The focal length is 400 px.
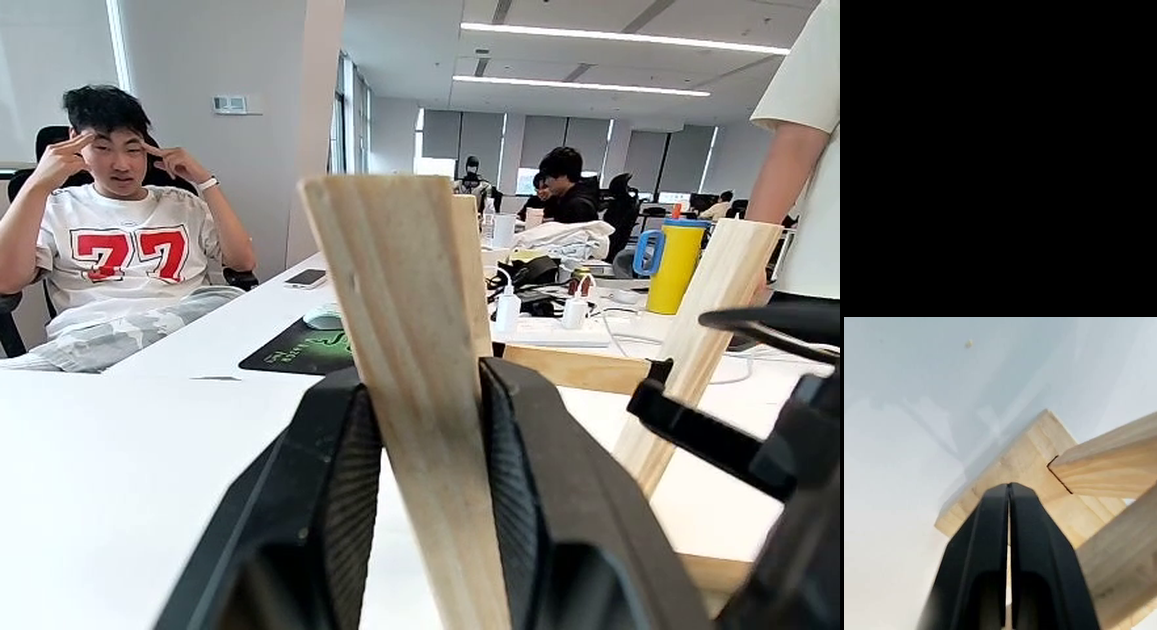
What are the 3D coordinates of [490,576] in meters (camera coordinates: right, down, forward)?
(0.016, 0.060, 0.102)

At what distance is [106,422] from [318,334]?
331 millimetres

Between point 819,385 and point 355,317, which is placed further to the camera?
point 819,385

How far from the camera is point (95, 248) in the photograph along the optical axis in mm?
1121

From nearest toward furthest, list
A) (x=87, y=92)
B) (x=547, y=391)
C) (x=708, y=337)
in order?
(x=547, y=391) → (x=708, y=337) → (x=87, y=92)

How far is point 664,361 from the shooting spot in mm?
240

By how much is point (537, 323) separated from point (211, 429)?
54.0 cm

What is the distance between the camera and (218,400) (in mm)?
462

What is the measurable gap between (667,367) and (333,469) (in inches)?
9.30

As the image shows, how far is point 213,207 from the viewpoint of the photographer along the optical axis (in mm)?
1250

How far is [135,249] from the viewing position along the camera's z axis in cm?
117.1

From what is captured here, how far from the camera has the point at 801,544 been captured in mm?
80

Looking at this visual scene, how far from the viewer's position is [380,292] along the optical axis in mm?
76

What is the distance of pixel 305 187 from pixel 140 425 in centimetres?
44.8

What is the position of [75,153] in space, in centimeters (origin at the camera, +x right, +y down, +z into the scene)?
(-92.5, -50.2, 103.3)

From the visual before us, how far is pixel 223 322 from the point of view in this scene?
736 millimetres

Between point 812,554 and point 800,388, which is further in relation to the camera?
point 800,388

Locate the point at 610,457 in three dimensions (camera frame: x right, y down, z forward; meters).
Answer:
(0.028, 0.018, 0.062)

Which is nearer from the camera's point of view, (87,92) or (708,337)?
(708,337)

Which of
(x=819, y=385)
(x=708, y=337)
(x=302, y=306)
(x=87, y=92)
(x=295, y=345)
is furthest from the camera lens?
(x=87, y=92)

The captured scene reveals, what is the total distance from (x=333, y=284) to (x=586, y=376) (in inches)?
8.48

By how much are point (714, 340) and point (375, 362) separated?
21.7cm

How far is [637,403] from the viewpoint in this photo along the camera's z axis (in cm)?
13.3
